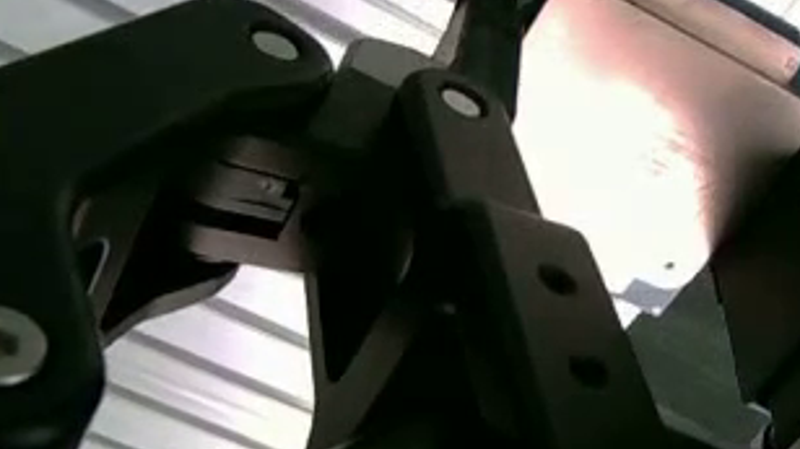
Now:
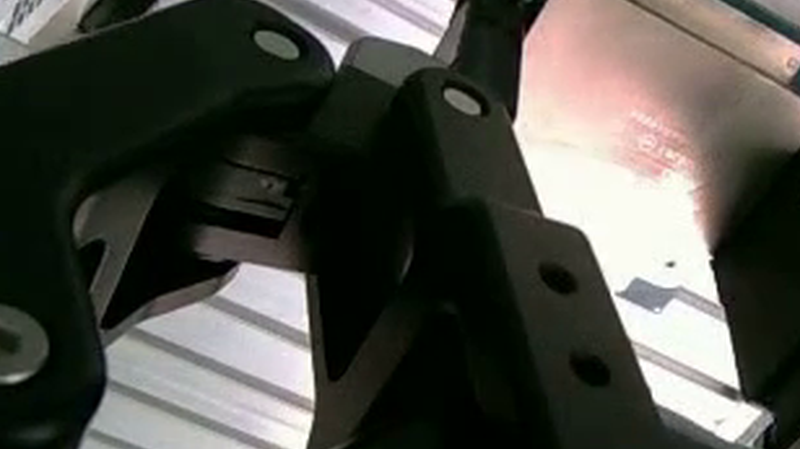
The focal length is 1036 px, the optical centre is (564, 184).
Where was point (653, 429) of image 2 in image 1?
on the gripper
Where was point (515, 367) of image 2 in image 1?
on the gripper
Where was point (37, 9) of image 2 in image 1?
out of view
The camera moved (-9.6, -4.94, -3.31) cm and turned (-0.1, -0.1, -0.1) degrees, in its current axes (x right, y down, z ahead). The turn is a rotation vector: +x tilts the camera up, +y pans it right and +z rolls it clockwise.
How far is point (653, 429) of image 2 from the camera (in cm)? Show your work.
Same point in image 1: it moves with the camera, so can't triangulate
Depth ≈ 7.6 cm
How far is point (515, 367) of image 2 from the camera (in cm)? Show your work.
Same point in image 1: it moves with the camera, so can't triangulate
Depth ≈ 7.6 cm
